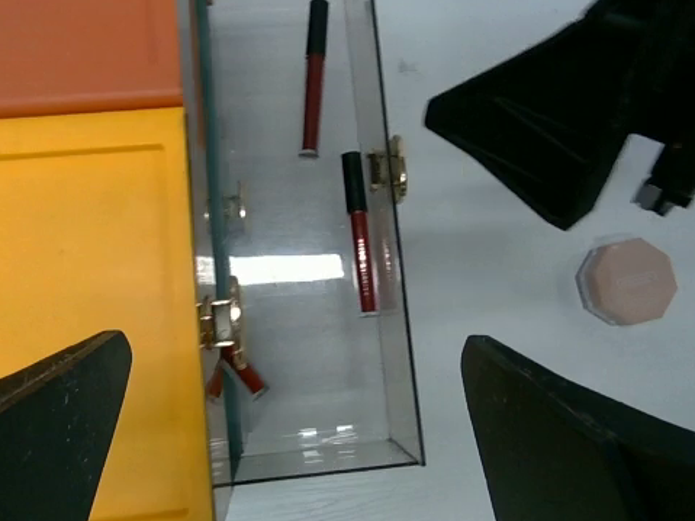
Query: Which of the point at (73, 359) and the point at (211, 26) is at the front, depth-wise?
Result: point at (73, 359)
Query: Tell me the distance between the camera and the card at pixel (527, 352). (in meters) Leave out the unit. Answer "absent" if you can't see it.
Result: absent
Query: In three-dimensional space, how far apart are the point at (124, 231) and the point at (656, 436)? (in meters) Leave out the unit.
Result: 0.179
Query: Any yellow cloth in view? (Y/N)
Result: N
